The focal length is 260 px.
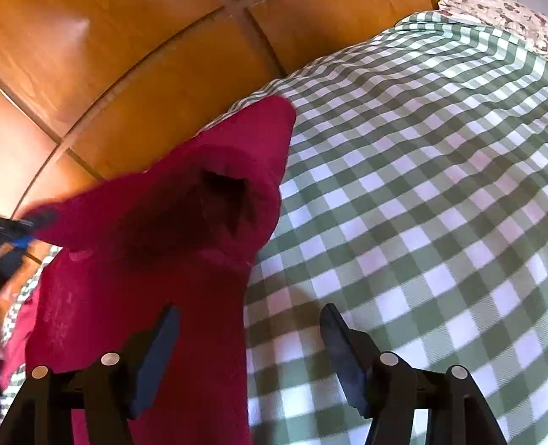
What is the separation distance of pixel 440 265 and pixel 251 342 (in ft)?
0.357

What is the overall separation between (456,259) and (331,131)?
154 millimetres

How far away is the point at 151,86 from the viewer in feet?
1.145

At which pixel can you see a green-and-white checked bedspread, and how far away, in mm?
(419,215), 137 mm

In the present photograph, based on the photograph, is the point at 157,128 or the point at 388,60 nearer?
the point at 388,60

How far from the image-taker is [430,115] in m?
0.182

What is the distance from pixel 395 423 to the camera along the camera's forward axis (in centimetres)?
4.7

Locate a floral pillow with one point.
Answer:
(511, 17)

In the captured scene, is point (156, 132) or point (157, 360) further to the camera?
point (156, 132)

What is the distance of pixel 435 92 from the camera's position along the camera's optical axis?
0.639ft

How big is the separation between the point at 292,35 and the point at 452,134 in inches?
12.55

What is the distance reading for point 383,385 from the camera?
0.065 metres

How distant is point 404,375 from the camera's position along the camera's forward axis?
6.4cm

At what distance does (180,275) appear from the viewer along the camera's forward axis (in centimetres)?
17.6

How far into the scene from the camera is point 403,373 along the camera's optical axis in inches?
2.57

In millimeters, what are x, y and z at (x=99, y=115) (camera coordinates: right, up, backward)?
(-296, 195, -350)

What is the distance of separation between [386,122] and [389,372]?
0.197 m

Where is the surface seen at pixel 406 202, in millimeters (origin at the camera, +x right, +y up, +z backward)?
(82, 14, -146)

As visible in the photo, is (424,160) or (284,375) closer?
(284,375)
